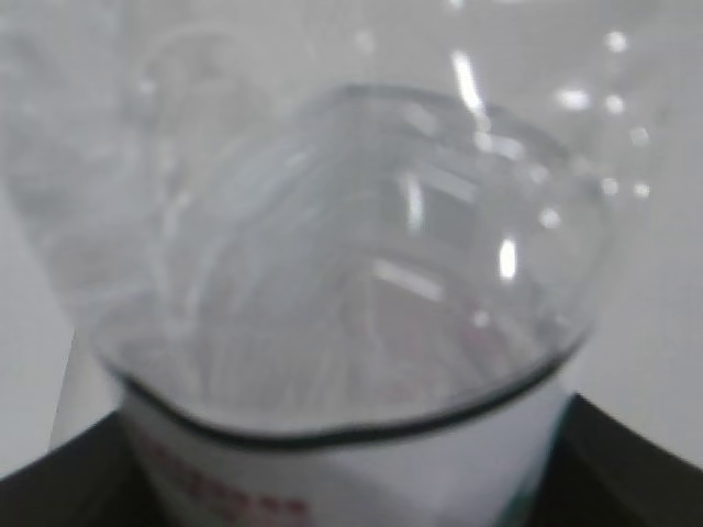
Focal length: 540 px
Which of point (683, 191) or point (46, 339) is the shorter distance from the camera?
Point (683, 191).
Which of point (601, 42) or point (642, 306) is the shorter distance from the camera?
Point (642, 306).
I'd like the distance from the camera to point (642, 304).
0.344 m.
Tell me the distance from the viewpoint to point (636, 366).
0.337 m.
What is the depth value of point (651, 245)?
0.349 m.
